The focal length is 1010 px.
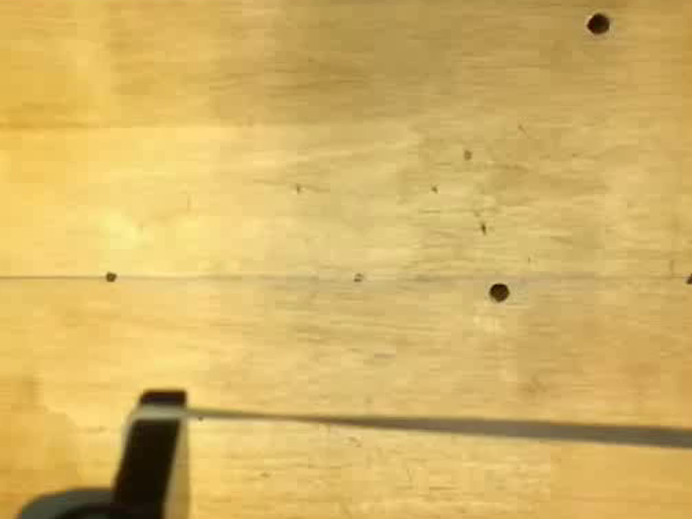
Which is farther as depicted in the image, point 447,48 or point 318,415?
point 318,415

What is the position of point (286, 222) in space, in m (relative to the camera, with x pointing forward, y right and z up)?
(0.528, -0.031, 0.019)

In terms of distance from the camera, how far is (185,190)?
528 mm

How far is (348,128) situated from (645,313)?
6.99 inches

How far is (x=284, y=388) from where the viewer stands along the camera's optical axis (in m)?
0.551

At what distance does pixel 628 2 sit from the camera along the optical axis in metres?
0.488

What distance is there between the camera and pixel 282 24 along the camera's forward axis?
0.502m

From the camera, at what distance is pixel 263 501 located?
0.552 meters

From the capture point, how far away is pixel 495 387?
0.541 metres

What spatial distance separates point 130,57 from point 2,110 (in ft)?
0.251

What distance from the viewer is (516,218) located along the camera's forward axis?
0.518 m

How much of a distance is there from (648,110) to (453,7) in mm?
106

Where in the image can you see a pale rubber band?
[531, 430]

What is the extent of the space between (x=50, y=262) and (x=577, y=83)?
0.290m

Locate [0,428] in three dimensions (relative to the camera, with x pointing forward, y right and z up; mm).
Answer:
(573, -201, -99)

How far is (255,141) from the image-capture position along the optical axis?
518mm
